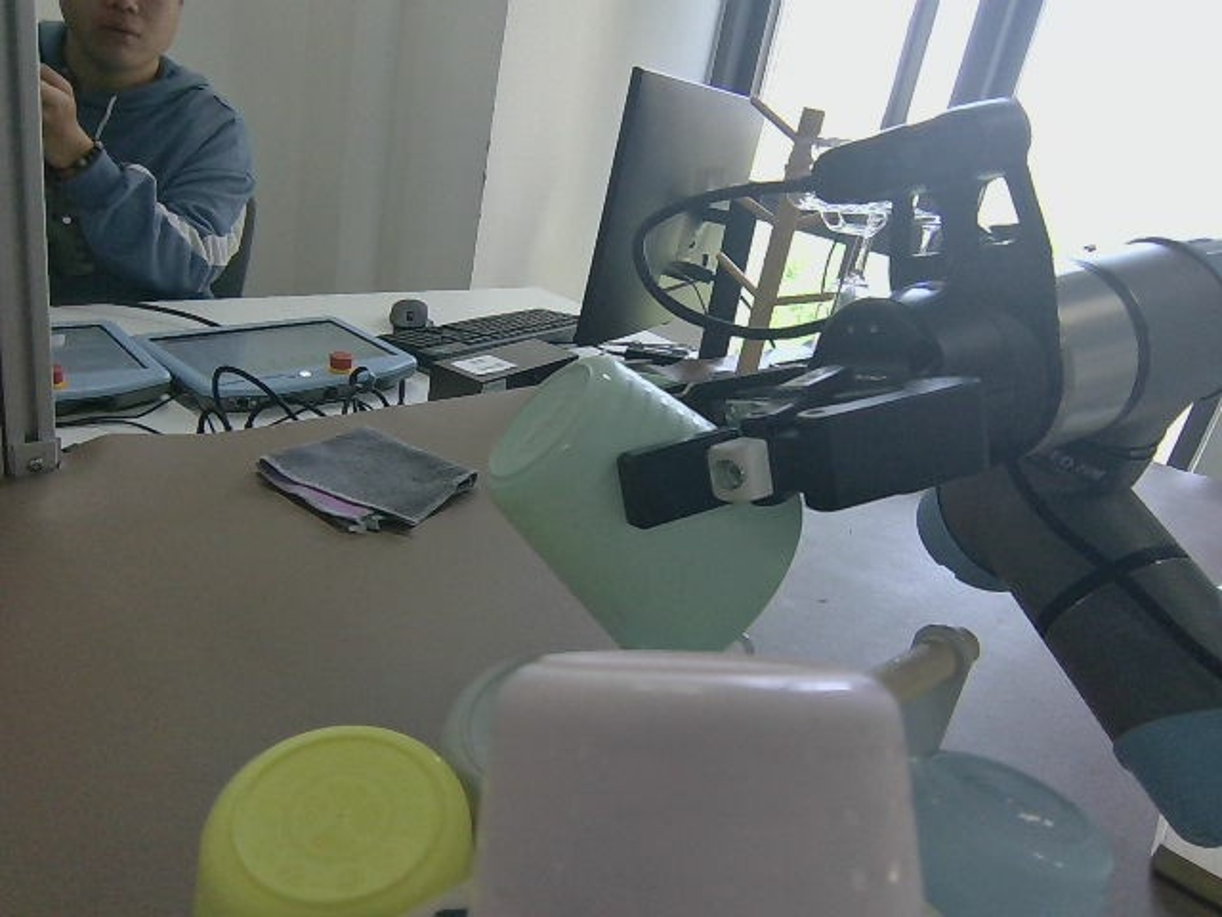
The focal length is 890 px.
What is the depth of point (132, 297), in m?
1.378
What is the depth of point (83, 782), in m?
0.384
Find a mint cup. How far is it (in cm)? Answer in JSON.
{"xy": [684, 583], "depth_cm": 28.7}
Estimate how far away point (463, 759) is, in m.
0.250
